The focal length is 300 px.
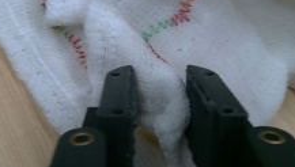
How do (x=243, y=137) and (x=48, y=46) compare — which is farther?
(x=48, y=46)

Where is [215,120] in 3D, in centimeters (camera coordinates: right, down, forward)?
(1.6, 0.9, 7.2)

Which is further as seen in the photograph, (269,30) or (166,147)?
(269,30)

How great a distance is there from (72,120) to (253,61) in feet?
0.222

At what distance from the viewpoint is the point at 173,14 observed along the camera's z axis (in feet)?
0.372

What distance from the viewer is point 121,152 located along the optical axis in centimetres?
6.9

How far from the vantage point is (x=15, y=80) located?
0.384 feet

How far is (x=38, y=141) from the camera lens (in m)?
0.111

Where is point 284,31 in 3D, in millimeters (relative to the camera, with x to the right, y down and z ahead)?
(49, -19, 108)

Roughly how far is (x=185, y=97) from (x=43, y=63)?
6.2 centimetres

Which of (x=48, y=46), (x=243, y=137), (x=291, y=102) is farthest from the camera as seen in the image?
(x=291, y=102)

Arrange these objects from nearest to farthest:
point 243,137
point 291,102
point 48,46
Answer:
point 243,137 < point 48,46 < point 291,102

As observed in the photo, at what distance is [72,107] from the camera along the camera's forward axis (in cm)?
9.8

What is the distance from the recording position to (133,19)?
0.356ft

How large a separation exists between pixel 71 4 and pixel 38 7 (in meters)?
0.017

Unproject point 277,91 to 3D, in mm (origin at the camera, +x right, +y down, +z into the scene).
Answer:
(46, 3, 107)

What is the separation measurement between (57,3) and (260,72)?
0.256 ft

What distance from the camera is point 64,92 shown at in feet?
0.331

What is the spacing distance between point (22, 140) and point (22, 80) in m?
0.024

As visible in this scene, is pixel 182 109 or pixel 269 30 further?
pixel 269 30

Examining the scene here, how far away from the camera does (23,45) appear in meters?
0.122

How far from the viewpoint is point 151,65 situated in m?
0.094

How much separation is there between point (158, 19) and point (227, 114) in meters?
0.054
